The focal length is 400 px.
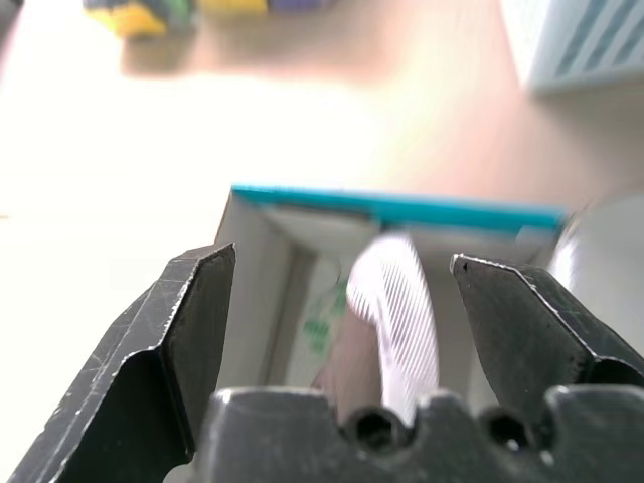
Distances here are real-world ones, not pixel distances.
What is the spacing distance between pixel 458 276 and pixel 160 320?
74 millimetres

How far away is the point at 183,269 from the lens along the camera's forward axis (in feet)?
0.240

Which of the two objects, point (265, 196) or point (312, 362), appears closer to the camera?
point (265, 196)

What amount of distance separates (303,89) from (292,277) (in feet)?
0.479

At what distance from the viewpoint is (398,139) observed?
10.36 inches

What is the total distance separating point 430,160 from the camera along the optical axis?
252mm

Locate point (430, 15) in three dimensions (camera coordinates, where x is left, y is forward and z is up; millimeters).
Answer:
(-83, 290, 166)

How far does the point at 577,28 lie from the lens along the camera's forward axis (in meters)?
0.197

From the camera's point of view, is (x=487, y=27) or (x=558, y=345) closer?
(x=558, y=345)

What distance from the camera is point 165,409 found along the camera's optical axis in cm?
6.2

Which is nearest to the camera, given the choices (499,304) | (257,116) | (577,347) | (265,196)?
(577,347)

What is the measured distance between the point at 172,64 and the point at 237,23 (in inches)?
2.62

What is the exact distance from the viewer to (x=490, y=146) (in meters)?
0.244

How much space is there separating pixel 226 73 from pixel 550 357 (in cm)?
32.1

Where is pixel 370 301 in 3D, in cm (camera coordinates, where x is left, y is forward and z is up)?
(-2.0, 14.6, -2.2)

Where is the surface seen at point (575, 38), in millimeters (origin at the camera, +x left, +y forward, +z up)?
(-133, 203, 105)

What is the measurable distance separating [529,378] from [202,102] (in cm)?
31.2

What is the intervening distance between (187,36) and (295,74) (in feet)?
0.385

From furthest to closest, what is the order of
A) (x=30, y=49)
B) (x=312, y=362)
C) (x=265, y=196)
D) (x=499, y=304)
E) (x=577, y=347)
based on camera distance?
(x=30, y=49) → (x=312, y=362) → (x=265, y=196) → (x=499, y=304) → (x=577, y=347)

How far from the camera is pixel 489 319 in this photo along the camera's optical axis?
8.6cm

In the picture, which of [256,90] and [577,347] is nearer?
[577,347]

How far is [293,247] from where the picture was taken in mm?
243

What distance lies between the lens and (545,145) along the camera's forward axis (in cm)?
23.4
